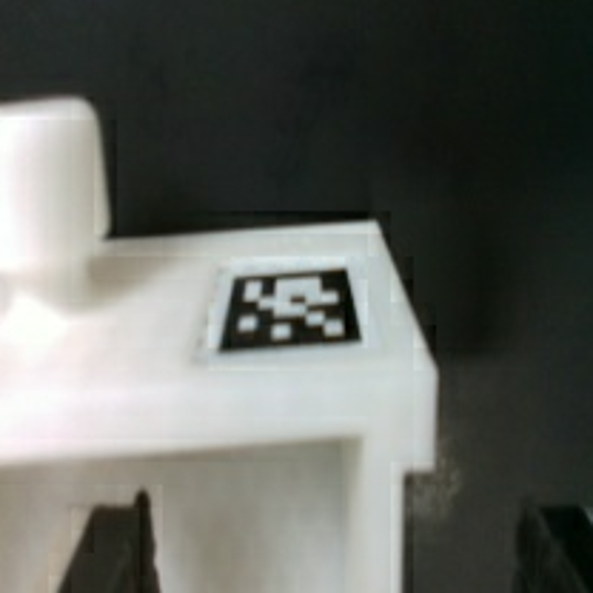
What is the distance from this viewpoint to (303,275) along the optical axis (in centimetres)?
7.7

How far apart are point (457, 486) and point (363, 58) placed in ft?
0.209

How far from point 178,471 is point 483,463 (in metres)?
0.074

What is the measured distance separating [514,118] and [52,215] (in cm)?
8.6

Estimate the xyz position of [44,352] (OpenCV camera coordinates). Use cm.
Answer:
(-3.4, 0.4, 6.2)

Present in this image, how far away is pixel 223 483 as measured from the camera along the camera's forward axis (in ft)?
0.346

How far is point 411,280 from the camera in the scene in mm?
101

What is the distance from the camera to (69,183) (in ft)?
0.212

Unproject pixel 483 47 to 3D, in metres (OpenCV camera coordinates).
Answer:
(0.037, -0.028, 0.090)

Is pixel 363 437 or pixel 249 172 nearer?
pixel 363 437

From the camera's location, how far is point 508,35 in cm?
9.0

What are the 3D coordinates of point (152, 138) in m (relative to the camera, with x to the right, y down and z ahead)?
(-0.030, -0.019, 0.095)

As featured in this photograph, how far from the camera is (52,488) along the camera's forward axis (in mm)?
105

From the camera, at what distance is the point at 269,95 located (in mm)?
93

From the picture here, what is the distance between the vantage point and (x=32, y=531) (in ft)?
0.352

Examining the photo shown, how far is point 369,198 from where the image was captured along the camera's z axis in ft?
0.318

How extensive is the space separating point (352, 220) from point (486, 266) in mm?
31

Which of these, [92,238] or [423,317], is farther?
[423,317]

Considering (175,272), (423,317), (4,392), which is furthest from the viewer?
(423,317)

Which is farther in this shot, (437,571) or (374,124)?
(437,571)

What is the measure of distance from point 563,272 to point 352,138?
0.051 meters

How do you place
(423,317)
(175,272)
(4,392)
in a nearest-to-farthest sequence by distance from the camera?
(4,392)
(175,272)
(423,317)

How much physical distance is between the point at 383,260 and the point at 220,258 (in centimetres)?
3.0
